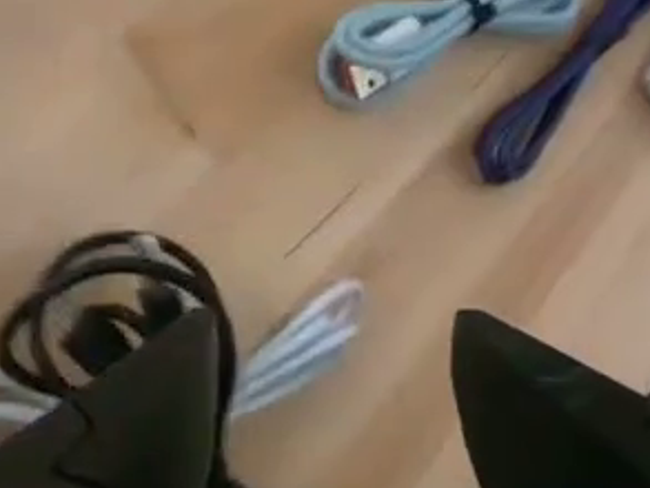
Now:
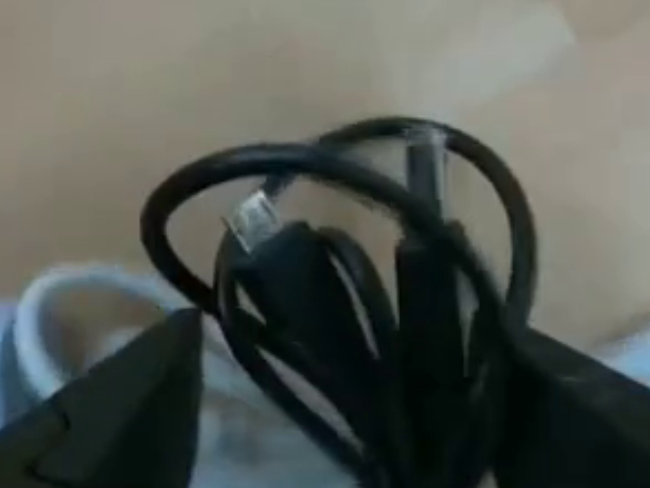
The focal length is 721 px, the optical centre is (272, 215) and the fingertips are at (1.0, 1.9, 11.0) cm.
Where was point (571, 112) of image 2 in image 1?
[219, 207]
